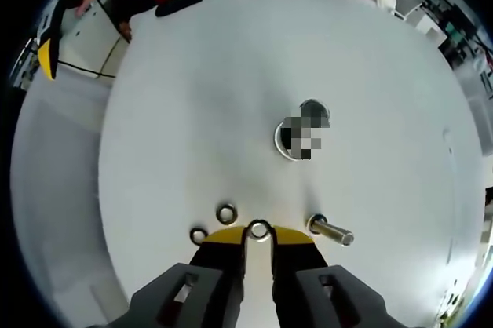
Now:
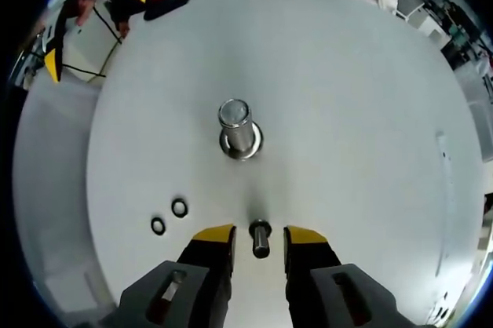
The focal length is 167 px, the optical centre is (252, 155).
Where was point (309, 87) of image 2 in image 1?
[342, 90]
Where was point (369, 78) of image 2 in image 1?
[387, 82]
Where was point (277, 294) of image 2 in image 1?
hidden
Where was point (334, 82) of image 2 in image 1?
[361, 86]
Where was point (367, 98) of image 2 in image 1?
[387, 100]
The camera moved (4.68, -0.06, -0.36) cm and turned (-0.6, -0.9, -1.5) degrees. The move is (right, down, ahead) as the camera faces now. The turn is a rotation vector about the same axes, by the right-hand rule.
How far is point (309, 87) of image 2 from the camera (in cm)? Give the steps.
Match in image 1: (342, 90)
Lens distortion: too large to triangulate
Estimated depth ≈ 16.6 cm
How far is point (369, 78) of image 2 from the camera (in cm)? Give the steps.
Match in image 1: (387, 82)
Lens distortion: too large to triangulate
Estimated depth ≈ 17.1 cm
